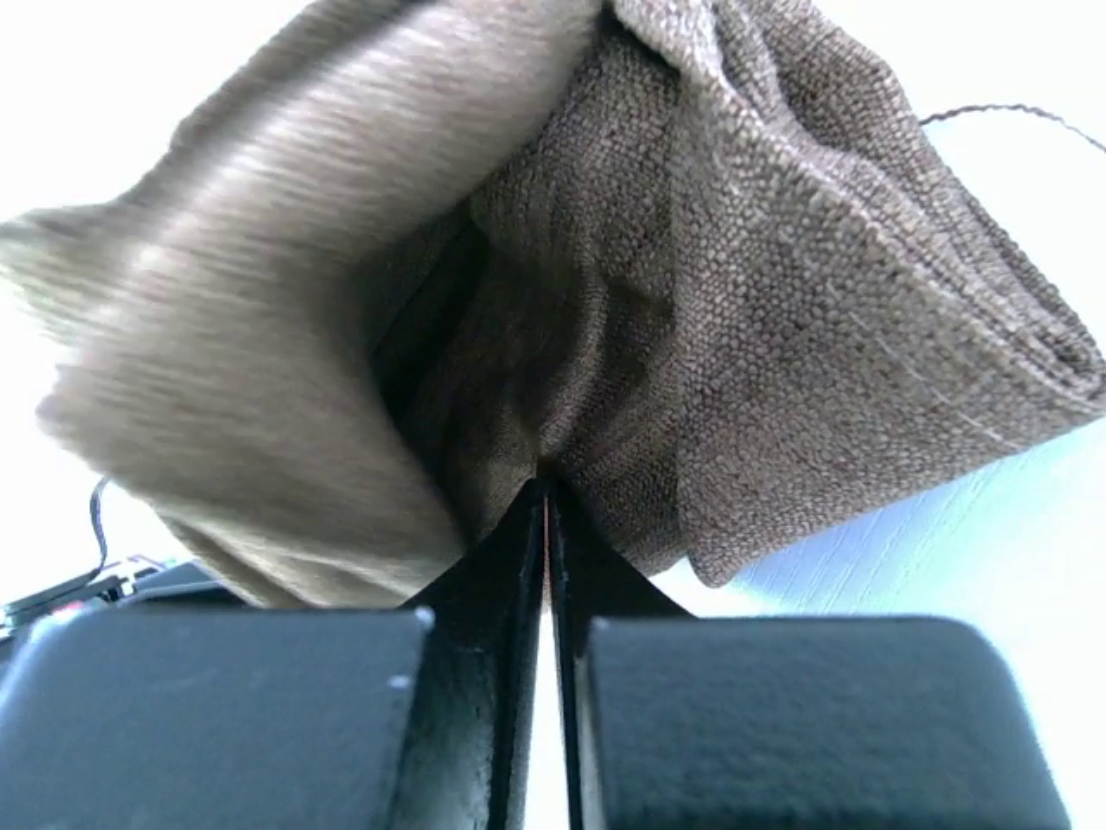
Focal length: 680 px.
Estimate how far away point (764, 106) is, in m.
0.09
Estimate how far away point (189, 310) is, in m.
0.10
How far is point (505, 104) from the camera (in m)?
0.10
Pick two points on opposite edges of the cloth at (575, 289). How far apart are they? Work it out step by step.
True span ≈ 13.6 cm
Edges: (42, 321), (1029, 262)
Span in the image = √((1029 - 42)² + (321 - 262)²) = 989 px
